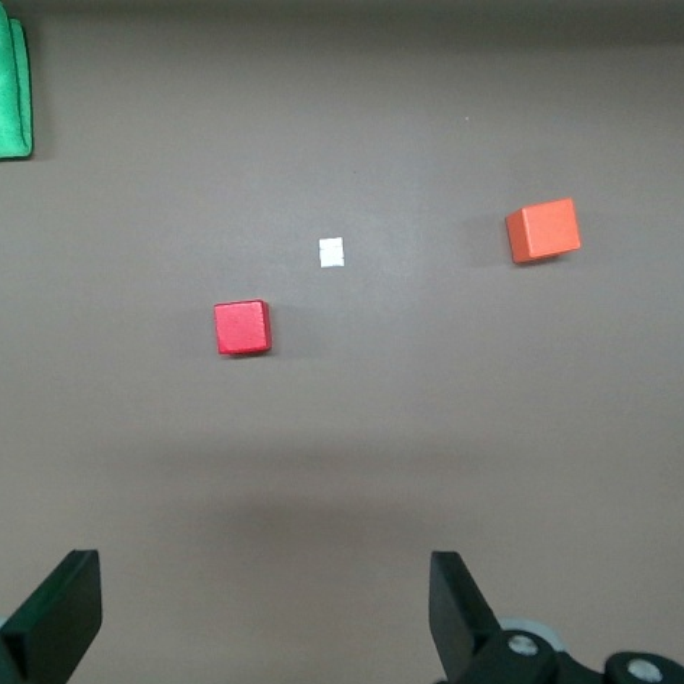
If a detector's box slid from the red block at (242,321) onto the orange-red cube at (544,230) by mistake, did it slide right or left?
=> right
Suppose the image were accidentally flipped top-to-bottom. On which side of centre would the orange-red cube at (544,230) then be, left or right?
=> right
